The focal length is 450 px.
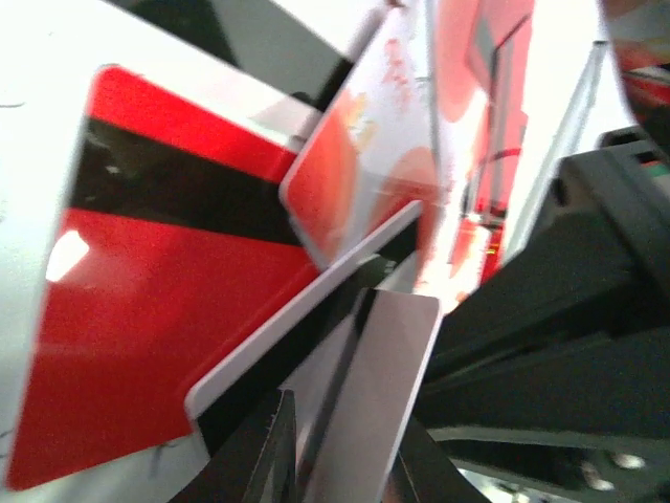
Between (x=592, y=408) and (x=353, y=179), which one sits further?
(x=353, y=179)

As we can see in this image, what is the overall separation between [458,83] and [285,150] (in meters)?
0.092

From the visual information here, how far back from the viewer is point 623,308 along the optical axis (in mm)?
99

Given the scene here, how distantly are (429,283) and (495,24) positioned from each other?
0.101 meters

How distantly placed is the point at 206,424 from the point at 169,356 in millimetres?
19

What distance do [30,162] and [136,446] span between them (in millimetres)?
46

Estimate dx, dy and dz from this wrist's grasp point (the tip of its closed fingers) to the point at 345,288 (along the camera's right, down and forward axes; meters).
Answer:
(0.003, -0.025, 0.019)

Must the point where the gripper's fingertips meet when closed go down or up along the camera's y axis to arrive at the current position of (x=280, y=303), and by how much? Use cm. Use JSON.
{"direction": "up", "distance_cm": 2.3}

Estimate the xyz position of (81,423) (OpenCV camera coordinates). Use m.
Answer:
(-0.035, 0.024, 0.061)

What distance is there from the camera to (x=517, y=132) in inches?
9.71

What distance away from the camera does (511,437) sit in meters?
0.092

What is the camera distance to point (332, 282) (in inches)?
4.23

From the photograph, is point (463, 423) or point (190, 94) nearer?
point (190, 94)

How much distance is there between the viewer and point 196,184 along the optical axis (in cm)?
6.8

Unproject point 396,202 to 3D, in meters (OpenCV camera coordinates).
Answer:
(0.017, -0.014, 0.129)

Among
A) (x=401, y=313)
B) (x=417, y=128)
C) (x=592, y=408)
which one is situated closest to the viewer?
(x=592, y=408)

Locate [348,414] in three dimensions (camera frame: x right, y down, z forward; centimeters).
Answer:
(0.3, 3.4, 9.4)

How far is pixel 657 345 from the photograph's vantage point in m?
0.083

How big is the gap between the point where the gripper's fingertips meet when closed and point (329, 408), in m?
0.006

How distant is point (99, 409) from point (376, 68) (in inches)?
3.38

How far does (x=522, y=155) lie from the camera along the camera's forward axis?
27.7 centimetres

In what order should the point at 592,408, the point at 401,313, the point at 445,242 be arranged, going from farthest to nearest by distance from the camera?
the point at 445,242 > the point at 401,313 > the point at 592,408

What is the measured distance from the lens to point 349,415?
0.307 ft

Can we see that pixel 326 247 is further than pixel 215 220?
Yes

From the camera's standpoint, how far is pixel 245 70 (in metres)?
0.070

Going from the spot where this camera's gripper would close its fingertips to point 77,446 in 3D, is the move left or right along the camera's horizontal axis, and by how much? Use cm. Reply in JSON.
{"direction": "left", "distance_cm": 3.5}

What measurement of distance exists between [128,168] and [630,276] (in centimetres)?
9.5
